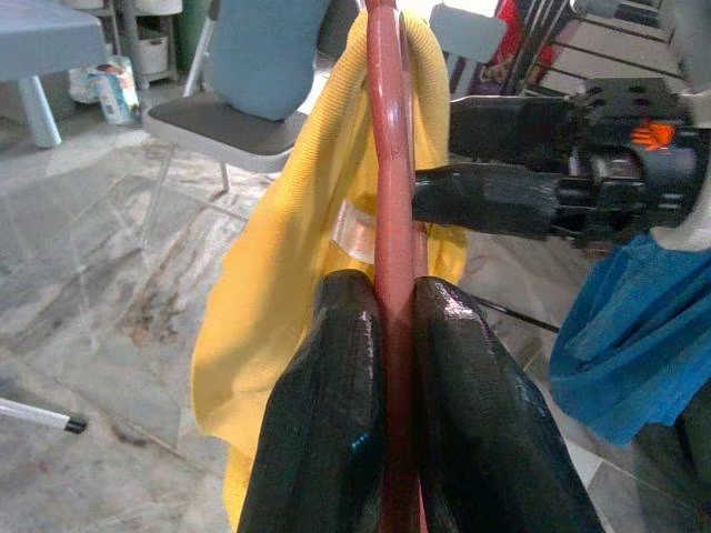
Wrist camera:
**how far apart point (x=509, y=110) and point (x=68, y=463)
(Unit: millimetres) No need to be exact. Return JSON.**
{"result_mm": 950}

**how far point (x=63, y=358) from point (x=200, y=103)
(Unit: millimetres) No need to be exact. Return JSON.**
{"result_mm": 664}

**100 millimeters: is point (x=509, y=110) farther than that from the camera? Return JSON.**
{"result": true}

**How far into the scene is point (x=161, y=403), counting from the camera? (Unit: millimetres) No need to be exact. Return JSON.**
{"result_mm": 916}

